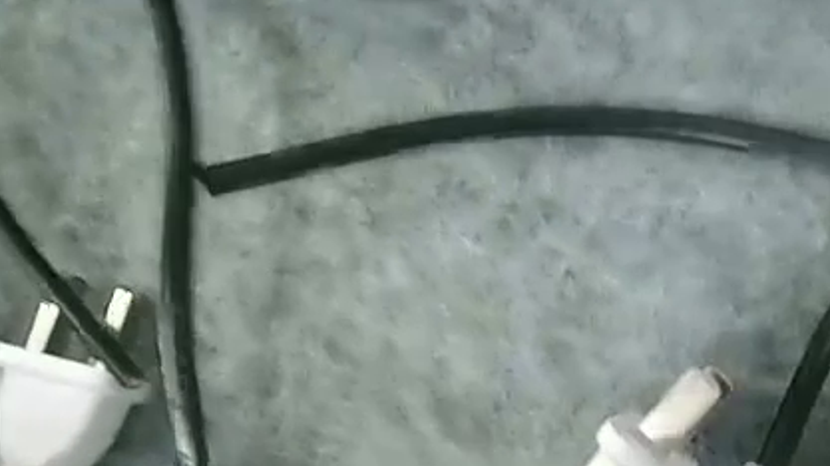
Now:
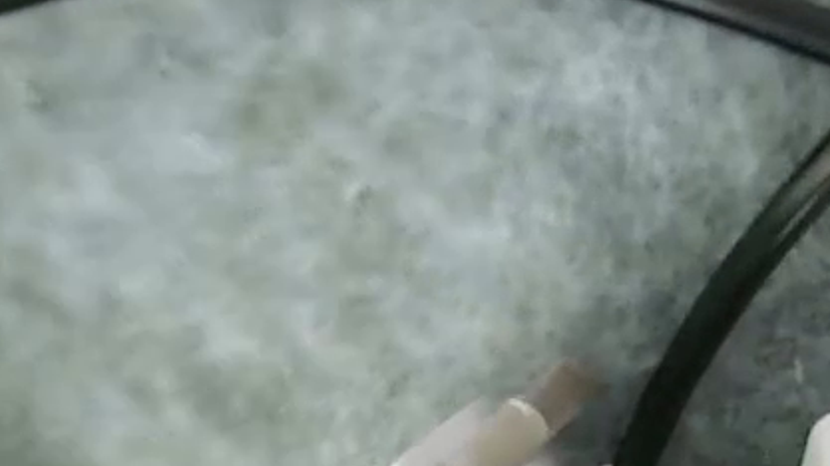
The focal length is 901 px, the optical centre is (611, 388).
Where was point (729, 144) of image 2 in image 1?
[806, 232]
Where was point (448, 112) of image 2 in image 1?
[627, 219]
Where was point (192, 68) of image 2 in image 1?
[470, 199]
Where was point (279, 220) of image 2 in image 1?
[512, 289]
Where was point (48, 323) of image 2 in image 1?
[343, 367]
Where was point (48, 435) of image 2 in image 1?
[325, 448]
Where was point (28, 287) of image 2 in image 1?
[335, 343]
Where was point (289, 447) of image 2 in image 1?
[496, 453]
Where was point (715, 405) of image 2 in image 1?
[807, 415]
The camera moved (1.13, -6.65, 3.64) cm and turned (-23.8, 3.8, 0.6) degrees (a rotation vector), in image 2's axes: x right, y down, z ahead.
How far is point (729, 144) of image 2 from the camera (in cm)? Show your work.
Same point in image 1: (806, 232)
Lens distortion: small
Corrected for the turn = (806, 232) rotated by (23.8, -3.8, -0.6) degrees = (769, -208)
Disparity in y = -208 - 144 = -352 px
Pixels from centre = -208 - 388 = -596 px
Depth = (focal length · move down - pixels from centre · move ahead) / disparity = (901 · (-6.65) - (-596) · 3.64) / (-352) = (-5991.65 - (-2169.44)) / (-352) = -3822.21 / (-352) = 10.9 cm
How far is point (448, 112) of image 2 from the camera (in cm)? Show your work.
Same point in image 1: (627, 219)
Lens distortion: small
Corrected for the turn = (627, 219) rotated by (23.8, -3.8, -0.6) degrees = (559, -230)
Disparity in y = -230 - 112 = -342 px
Pixels from centre = -230 - 388 = -618 px
Depth = (focal length · move down - pixels from centre · move ahead) / disparity = (901 · (-6.65) - (-618) · 3.64) / (-342) = (-5991.65 - (-2249.52)) / (-342) = -3742.13 / (-342) = 10.9 cm
